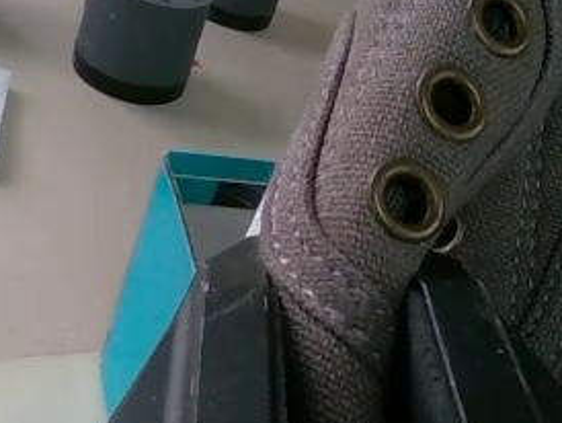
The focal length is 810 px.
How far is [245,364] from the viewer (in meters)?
0.064

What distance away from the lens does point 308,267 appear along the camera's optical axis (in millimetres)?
76

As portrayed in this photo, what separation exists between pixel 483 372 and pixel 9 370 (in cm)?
22.9

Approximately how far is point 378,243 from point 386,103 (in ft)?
0.046

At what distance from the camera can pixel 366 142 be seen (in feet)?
0.260

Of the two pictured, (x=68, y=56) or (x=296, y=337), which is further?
(x=68, y=56)

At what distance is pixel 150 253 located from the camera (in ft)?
0.766

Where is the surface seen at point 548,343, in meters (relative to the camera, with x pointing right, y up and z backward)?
(0.033, -0.016, -0.100)

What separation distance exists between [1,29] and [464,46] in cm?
39.7

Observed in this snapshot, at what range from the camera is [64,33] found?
0.451 m

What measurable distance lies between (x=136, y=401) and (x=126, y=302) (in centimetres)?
19.4

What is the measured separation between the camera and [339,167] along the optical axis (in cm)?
8.0

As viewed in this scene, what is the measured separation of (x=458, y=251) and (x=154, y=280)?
149 mm

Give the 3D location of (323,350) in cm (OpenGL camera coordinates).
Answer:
(0.4, -1.3, -7.3)

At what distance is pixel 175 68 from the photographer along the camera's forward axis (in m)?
0.419

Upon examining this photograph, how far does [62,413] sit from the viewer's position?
257 mm

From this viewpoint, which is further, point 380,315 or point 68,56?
point 68,56

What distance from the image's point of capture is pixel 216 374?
0.063 m

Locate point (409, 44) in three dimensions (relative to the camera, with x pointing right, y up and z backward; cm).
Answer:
(1.3, 1.7, -8.3)
